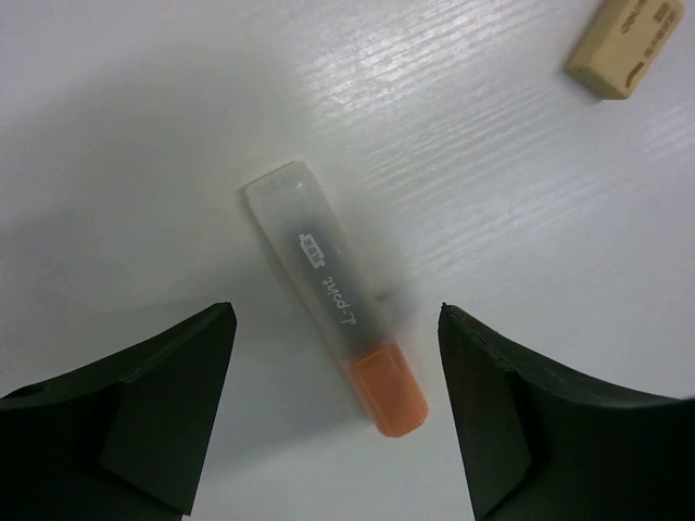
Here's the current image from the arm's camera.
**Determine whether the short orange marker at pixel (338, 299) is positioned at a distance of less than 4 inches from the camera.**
no

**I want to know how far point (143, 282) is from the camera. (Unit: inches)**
5.8 inches

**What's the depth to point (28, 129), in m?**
0.128 meters

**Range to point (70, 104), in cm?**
12.8 centimeters

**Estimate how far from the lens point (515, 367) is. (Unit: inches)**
3.4 inches

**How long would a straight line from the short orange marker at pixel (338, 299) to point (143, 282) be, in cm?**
6.9 centimeters

